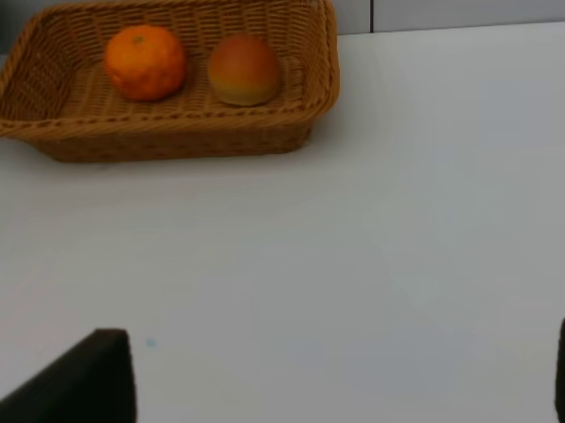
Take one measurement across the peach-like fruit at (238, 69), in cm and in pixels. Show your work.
Physical size ≈ 6.9 cm
Endpoints: (207, 69), (282, 69)
Size in the image = 282 - 207 = 75 px
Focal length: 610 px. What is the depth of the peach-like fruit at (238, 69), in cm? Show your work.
Distance = focal length * physical size / size in the image = 610 * 6.9 / 75 = 56.1 cm
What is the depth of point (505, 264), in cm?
45.5
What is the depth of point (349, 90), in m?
0.61
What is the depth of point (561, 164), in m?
0.52
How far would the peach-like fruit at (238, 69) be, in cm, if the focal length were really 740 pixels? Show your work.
Distance = focal length * physical size / size in the image = 740 * 6.9 / 75 = 68.1 cm
